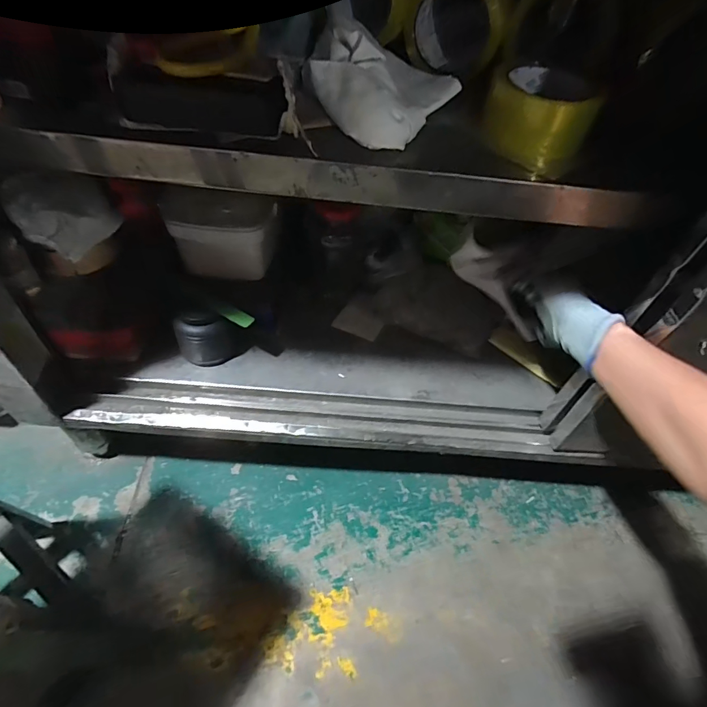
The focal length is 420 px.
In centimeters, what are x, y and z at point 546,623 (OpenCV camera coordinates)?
(25.5, 35.6, 56.1)

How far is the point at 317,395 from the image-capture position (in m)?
0.57

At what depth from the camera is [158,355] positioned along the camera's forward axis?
1.891 ft

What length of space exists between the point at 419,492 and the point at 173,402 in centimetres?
38.7

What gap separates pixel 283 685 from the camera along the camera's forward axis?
502mm

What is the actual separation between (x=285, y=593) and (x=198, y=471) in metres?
0.22

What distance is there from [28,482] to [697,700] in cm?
95.2

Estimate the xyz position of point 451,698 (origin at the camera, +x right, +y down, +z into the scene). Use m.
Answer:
(0.116, 0.408, 0.501)

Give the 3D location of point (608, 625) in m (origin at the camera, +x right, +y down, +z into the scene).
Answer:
(0.340, 0.362, 0.565)

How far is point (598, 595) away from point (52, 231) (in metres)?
0.83

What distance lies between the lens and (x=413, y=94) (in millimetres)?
404

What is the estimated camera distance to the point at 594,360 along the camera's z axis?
15.91 inches

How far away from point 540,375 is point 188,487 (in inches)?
21.29

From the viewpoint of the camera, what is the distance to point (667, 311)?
1.250 ft

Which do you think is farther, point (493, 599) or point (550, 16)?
point (493, 599)

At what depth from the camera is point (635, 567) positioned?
614mm

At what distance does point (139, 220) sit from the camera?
58.8 cm

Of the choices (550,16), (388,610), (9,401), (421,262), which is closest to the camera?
(550,16)

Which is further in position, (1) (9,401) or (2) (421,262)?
(2) (421,262)

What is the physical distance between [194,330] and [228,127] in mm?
259

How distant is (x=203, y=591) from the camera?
556 millimetres

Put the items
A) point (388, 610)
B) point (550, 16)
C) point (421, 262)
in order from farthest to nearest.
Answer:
1. point (421, 262)
2. point (388, 610)
3. point (550, 16)

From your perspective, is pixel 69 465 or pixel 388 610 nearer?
pixel 388 610
